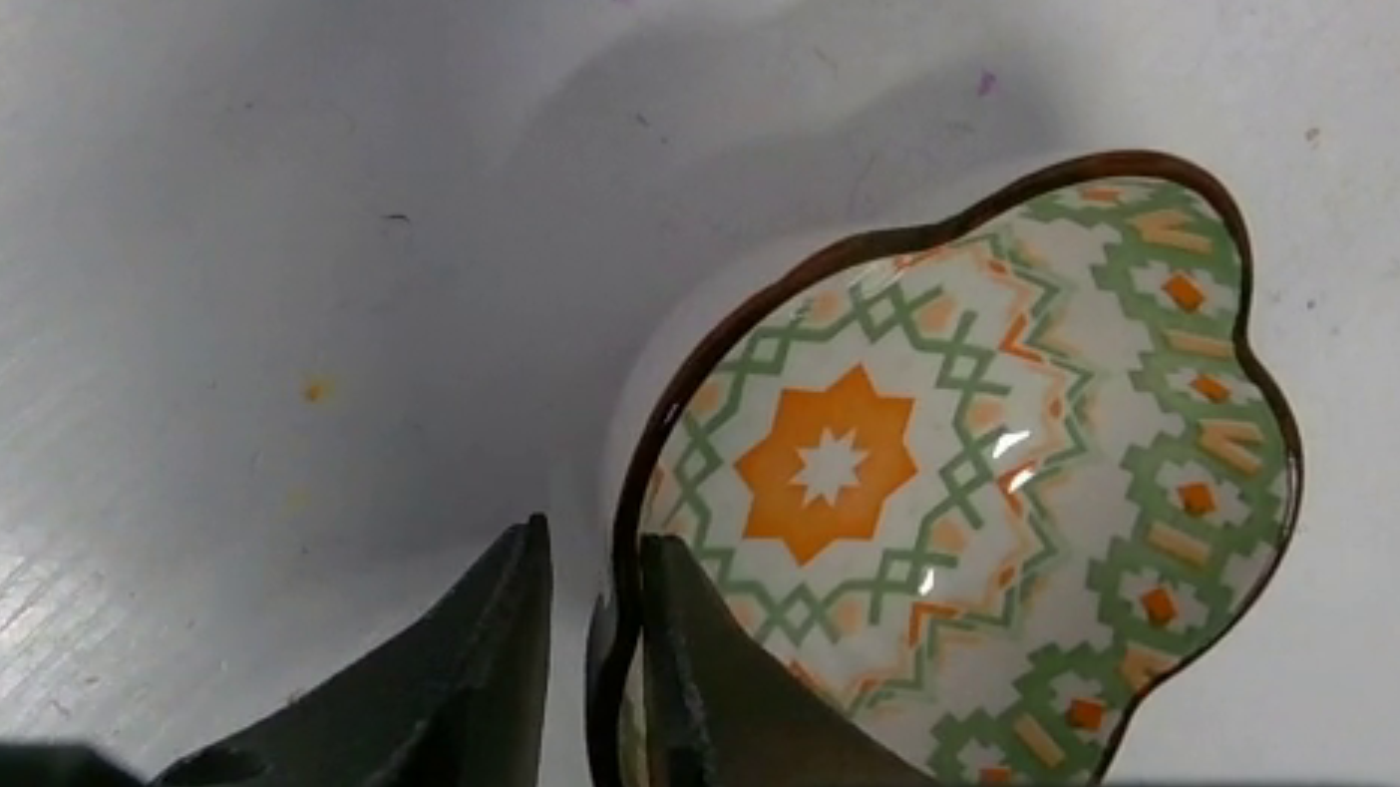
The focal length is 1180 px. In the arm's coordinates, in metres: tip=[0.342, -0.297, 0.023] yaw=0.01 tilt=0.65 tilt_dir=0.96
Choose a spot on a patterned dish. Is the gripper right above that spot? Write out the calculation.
Patterned dish: at (976, 468)
Spot straight below the gripper: (572, 528)
Error right in the image: about 0.054 m
Error up in the image: about 0.005 m
Image right, in the arm's axes = (cos(yaw), sin(yaw)) = (cos(0.01), sin(0.01)) = (1.000, 0.010)
Image up, in the arm's axes = (-sin(yaw), cos(yaw)) = (-0.010, 1.000)
Move = error right * image right + error up * image up = 0.054 * (1.000, 0.010) + 0.005 * (-0.010, 1.000) = (0.054, 0.006) m
Target = tip + move = (0.342, -0.297) + (0.054, 0.006) = (0.396, -0.291) m
Length of the move = sqrt(0.054^2 + 0.006^2) = 0.054 m
Lined up (within 0.02 m)? 0.054 >= 0.02, so no
